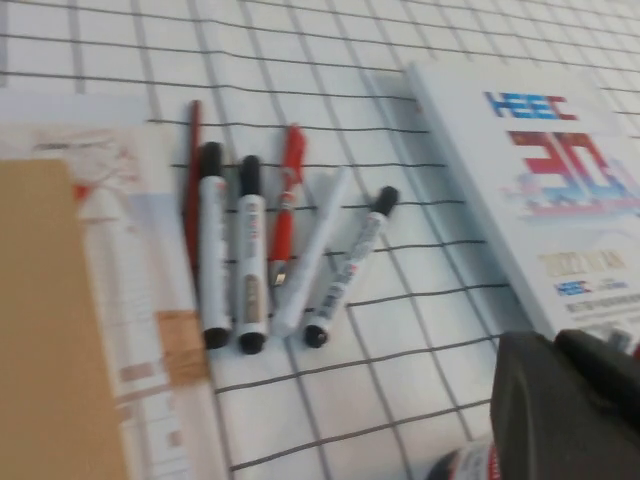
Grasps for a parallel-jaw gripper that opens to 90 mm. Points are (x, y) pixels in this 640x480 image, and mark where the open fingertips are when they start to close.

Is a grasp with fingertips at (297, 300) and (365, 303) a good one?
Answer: No

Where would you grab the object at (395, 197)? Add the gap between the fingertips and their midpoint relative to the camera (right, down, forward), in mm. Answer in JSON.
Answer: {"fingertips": [[330, 249], [377, 277]], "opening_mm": 36, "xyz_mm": [26, 10, 396]}

